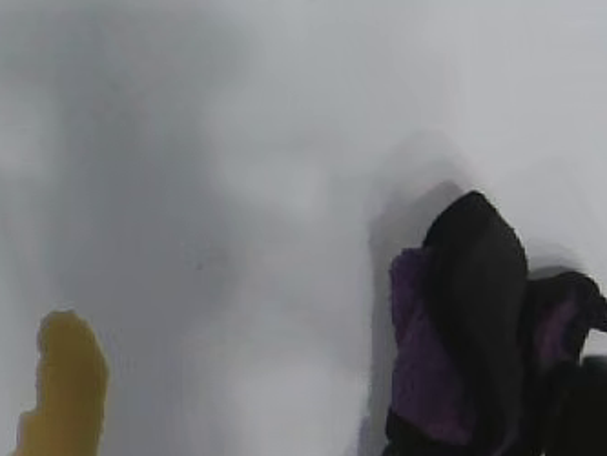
Estimate the camera's range to the black rag at <469, 431>. -> approximately 9.8 inches
So how far away from us is the amber stain at <62, 420> in this picture? -> approximately 12.9 inches
Quick one: depth of point <46, 267>? -> approximately 13.0 inches
how much farther is point <166, 327> compared to point <513, 241> -> approximately 2.3 inches
Please report the distance between the lens and point <248, 115>. -> approximately 12.1 inches
Is point <39, 139> more distant from the camera than 5 inches? Return a boolean. -> true
How far away does point <241, 223> sit from the point where this was shot? -> approximately 12.1 inches
If I'm looking through this camera, how far away is point <146, 290>? -> approximately 12.5 inches
